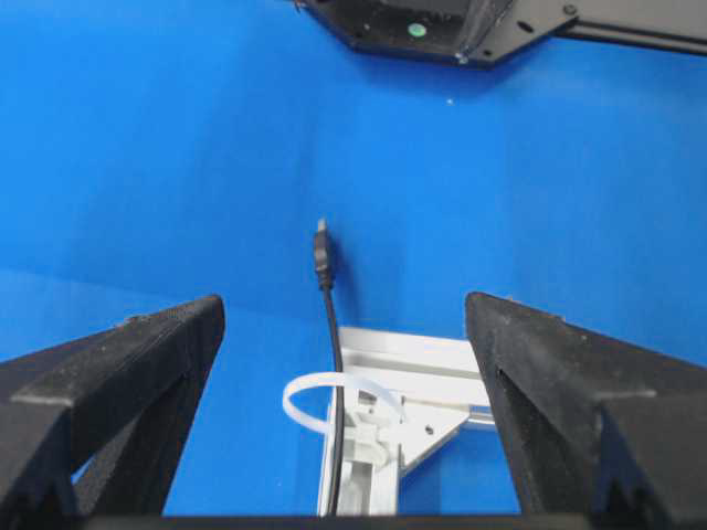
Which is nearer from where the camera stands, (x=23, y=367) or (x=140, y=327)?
(x=23, y=367)

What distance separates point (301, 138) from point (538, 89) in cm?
14.9

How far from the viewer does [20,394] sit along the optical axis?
0.09 m

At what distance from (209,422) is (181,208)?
116 millimetres

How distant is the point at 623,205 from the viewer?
38.7 centimetres

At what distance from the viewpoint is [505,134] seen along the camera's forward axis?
16.12 inches

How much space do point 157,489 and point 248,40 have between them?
1.186 ft

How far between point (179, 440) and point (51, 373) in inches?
1.85

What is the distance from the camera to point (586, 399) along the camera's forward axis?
8.7 centimetres

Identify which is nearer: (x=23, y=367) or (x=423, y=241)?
(x=23, y=367)

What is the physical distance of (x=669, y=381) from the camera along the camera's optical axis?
0.288 ft

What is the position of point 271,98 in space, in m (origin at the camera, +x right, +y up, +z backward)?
(-0.045, 0.101, -0.411)

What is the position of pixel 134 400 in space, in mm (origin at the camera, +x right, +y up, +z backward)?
(-31, -18, -103)

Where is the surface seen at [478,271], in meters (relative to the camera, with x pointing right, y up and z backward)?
(0.065, 0.002, -0.358)

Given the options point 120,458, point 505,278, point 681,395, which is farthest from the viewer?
point 505,278

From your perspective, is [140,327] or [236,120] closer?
[140,327]

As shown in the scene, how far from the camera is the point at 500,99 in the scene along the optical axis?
424 mm

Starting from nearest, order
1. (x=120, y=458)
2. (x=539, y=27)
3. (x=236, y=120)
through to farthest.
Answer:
(x=120, y=458)
(x=236, y=120)
(x=539, y=27)

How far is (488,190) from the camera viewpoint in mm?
386

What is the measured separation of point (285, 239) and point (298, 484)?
123 mm

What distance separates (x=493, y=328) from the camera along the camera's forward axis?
0.14 meters

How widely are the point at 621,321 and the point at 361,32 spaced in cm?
22.4

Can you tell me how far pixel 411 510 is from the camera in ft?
0.96
